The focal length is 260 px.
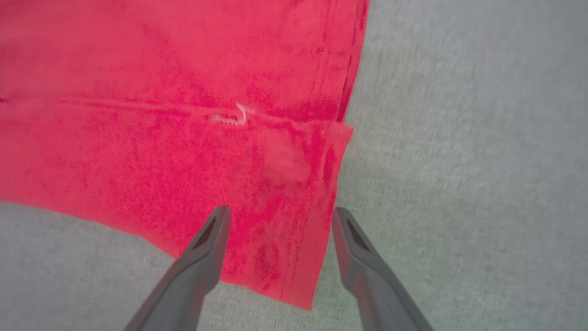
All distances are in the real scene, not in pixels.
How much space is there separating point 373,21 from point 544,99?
106 millimetres

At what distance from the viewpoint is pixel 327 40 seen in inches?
6.32

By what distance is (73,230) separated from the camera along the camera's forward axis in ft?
0.507

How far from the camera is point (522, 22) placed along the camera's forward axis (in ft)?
0.537

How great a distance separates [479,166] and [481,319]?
0.270 ft

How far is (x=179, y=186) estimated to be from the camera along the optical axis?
152 millimetres

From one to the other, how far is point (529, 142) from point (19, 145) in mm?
311

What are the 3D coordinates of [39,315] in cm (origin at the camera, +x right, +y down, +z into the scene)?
(-16.9, 9.9, 15.0)

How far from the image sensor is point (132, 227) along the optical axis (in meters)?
0.151

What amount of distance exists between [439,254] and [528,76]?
0.374ft

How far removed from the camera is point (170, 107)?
0.158 metres

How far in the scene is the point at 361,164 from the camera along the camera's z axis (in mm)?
150

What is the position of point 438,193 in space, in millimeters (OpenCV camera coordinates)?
(79, 15, 147)

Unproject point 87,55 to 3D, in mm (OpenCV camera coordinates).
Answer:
(-134, -72, 165)

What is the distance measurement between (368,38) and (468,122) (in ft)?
0.243

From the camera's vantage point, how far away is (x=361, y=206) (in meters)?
0.147

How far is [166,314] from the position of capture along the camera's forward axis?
0.058 meters

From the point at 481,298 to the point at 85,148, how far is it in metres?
0.246
